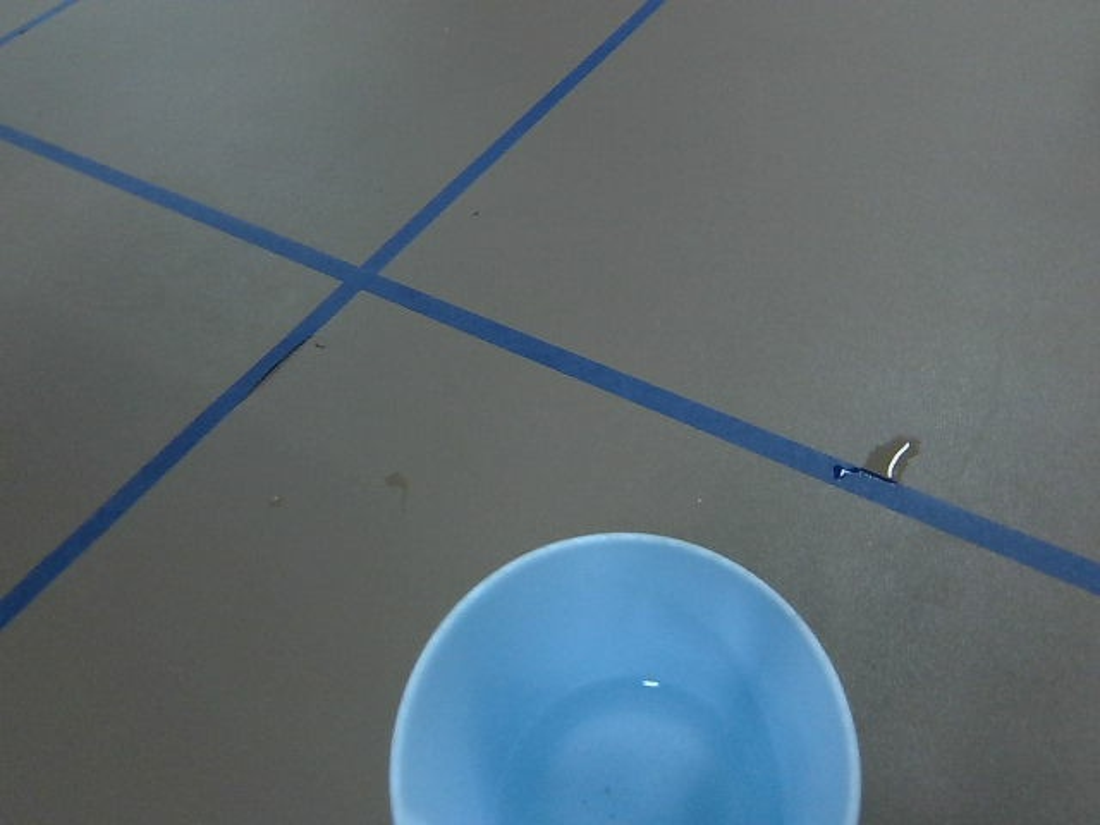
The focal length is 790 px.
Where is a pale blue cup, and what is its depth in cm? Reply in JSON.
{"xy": [624, 679], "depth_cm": 19.4}
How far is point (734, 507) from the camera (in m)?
0.249
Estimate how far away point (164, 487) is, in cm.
28.2
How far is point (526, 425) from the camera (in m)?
0.279
